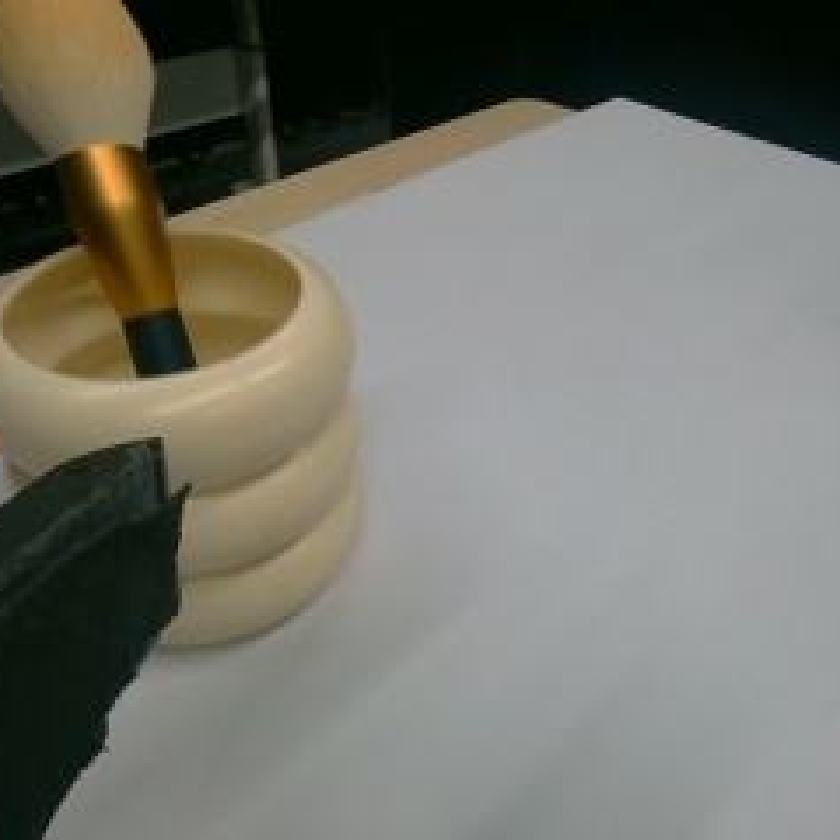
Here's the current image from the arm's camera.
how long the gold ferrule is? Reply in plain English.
Taking its longest dimension, the gold ferrule measures about 4.5 cm.
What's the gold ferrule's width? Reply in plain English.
To fit around the gold ferrule, the fingers should spread 2.2 cm.
